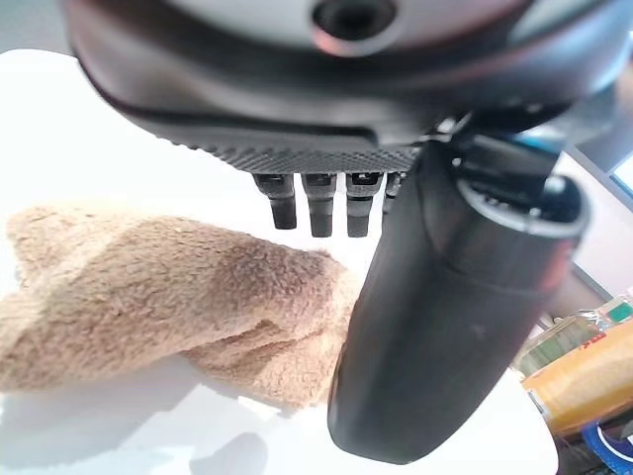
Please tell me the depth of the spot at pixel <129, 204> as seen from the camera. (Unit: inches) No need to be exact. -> Roughly 5 inches.
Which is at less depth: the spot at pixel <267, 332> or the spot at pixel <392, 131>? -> The spot at pixel <392, 131>.
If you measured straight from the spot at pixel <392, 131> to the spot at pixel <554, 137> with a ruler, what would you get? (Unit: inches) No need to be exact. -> Roughly 1 inch.
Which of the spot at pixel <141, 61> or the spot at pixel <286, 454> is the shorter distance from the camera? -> The spot at pixel <141, 61>.
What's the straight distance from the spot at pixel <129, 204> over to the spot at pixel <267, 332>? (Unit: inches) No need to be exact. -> Roughly 3 inches.
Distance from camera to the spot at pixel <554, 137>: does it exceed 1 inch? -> Yes.
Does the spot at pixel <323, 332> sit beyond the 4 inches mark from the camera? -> Yes.
